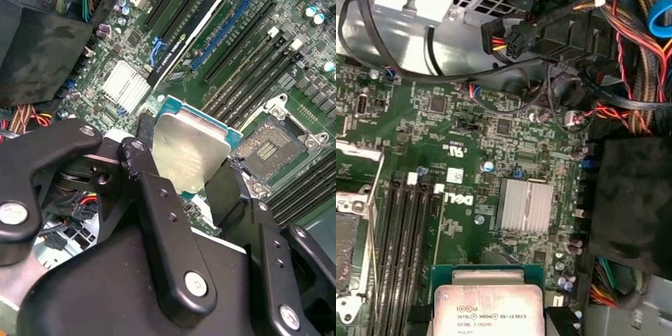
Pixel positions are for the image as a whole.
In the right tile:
Can you tell how far the spot at pixel (580, 190) is from the camera? No need to be exact. -> ~358 mm.
How far does the camera sit from the spot at pixel (476, 53)? No need to be exact. -> ~332 mm.
How far away does the spot at pixel (418, 126) sit from the point where this was shot? No need to be exact. -> ~298 mm.
distance from the spot at pixel (379, 141) to the spot at pixel (461, 149)? No need to be exact. -> ~65 mm.
Depth reading at the spot at pixel (461, 149)? No need to be exact. -> ~312 mm.
The spot at pixel (574, 240) or the spot at pixel (379, 141), farther from camera? -> The spot at pixel (574, 240).
What is the distance between the spot at pixel (418, 126) and the spot at pixel (549, 163), measured point to point? No need to be exact. -> ~120 mm.
